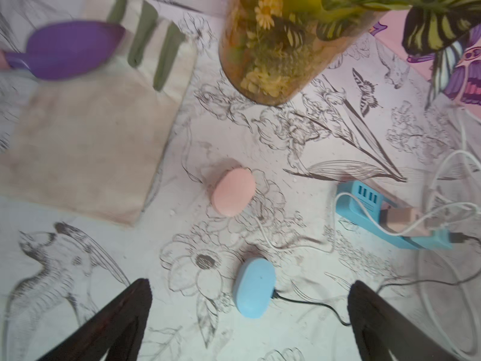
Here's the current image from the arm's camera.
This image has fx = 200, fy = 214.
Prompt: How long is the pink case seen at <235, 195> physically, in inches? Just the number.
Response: 2.4

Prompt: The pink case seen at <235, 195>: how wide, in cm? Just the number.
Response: 4.3

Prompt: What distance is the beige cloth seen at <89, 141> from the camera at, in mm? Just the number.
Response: 212

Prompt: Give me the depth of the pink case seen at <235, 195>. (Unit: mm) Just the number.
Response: 239

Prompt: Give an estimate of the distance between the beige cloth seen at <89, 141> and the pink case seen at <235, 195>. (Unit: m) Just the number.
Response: 0.162

